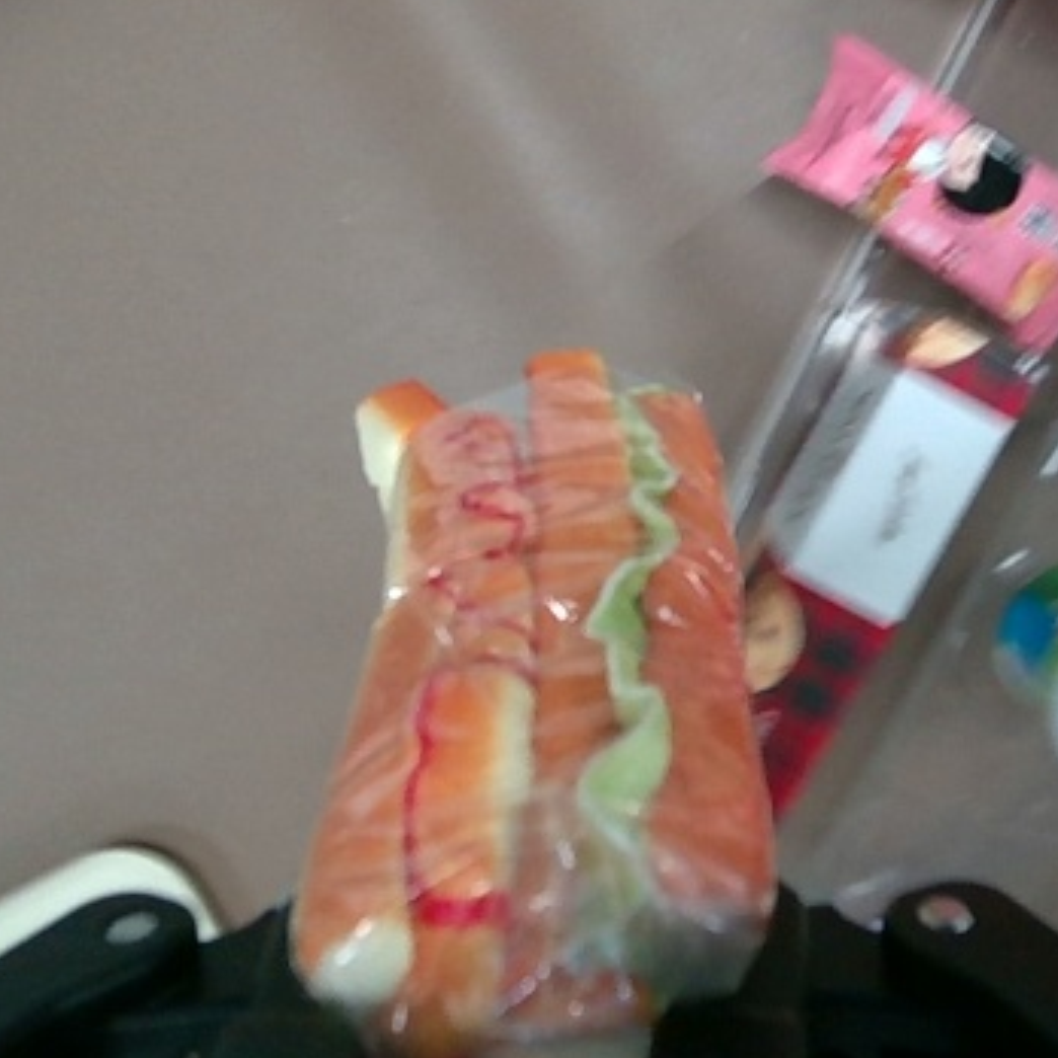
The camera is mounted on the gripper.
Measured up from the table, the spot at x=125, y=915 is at 38.3 cm.
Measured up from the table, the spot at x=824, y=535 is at 11.6 cm.
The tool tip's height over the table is 33.3 cm.
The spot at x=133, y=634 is 0.0 cm above the table.
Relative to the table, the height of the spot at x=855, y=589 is 11.5 cm.
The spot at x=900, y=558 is 11.6 cm above the table.
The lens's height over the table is 48.2 cm.
